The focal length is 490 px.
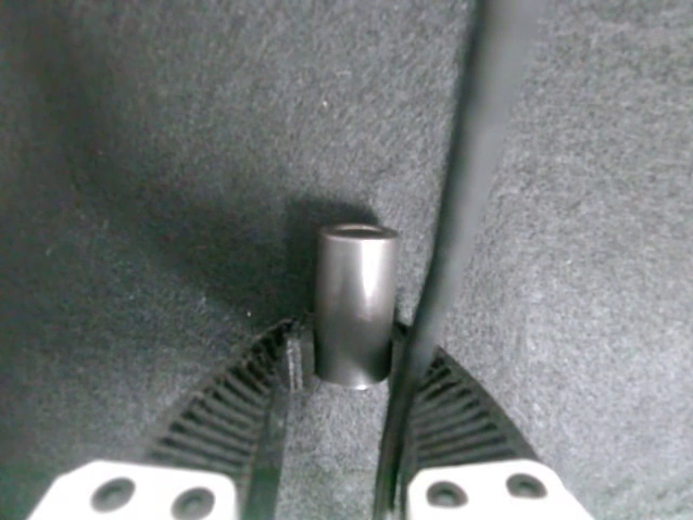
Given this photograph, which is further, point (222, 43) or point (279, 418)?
point (222, 43)

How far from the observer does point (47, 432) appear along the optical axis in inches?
7.58

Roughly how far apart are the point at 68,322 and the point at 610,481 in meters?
0.21

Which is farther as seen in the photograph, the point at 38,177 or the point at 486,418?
the point at 38,177

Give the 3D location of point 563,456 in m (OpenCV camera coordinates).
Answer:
(0.082, 0.074, 0.183)

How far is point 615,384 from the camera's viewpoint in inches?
7.00

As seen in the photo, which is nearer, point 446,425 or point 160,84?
point 446,425

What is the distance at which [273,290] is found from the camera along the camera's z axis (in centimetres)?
17.7

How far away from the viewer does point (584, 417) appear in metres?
0.18

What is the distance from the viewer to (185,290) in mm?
179

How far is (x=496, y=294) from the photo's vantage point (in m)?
0.17

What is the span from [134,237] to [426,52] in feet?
0.39

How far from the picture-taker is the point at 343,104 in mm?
164

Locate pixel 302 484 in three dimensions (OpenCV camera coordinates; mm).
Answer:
(-17, 86, 188)

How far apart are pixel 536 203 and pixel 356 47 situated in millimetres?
80

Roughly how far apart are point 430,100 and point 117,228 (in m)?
0.12

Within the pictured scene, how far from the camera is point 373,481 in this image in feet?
0.61

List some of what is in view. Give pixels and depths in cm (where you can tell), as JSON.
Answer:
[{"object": "dark sleeve", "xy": [352, 305], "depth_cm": 12.8}, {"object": "black cable", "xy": [477, 163]}]
